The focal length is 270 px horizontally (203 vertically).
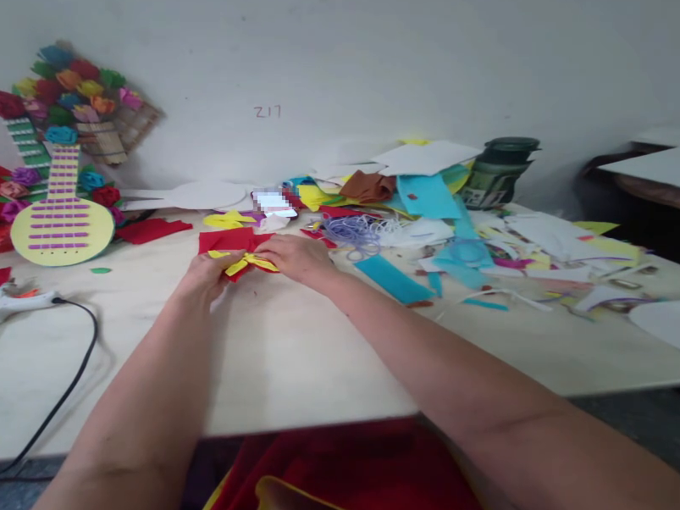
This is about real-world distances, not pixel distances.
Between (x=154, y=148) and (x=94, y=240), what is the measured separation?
359mm

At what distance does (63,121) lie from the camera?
0.42 meters

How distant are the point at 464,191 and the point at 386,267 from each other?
1.075ft

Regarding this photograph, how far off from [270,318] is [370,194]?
386 millimetres

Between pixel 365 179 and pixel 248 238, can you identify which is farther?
pixel 365 179

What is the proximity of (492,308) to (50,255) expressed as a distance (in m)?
0.72

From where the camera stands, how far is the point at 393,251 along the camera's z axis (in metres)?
0.50

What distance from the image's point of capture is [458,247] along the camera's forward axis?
488 mm

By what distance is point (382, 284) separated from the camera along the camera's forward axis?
0.43 metres

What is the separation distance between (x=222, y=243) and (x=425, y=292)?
13.81 inches

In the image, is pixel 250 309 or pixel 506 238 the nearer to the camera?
pixel 250 309

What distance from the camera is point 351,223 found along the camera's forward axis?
525mm

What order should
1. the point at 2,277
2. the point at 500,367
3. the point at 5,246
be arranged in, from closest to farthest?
the point at 500,367 < the point at 2,277 < the point at 5,246

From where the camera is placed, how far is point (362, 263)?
47.2cm

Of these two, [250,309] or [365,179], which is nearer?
[250,309]

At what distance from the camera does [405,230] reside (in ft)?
1.73

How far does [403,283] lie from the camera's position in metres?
0.44

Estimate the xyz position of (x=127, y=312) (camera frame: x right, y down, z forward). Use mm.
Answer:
(-298, 113, 312)

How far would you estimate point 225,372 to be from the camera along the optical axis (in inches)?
10.37

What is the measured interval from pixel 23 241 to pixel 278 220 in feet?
1.66

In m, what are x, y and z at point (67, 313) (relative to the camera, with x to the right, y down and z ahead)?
(-0.381, 0.115, 0.285)

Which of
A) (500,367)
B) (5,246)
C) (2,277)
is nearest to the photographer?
(500,367)

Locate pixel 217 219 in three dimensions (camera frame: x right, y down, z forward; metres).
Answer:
(-0.272, -0.108, 0.554)
